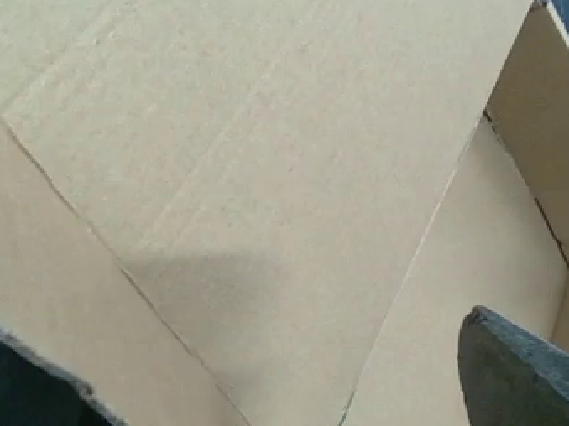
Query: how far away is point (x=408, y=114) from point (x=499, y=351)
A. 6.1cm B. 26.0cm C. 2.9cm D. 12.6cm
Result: D
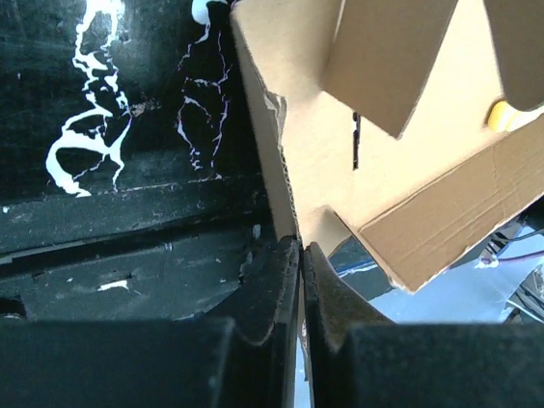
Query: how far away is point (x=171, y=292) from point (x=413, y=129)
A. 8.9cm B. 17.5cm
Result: B
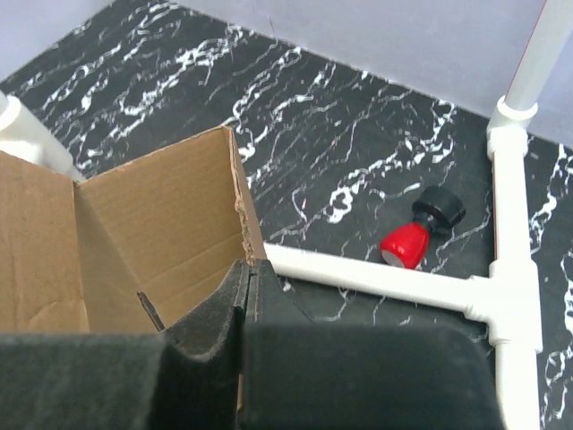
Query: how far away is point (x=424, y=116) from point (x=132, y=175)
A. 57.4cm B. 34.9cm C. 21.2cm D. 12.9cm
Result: B
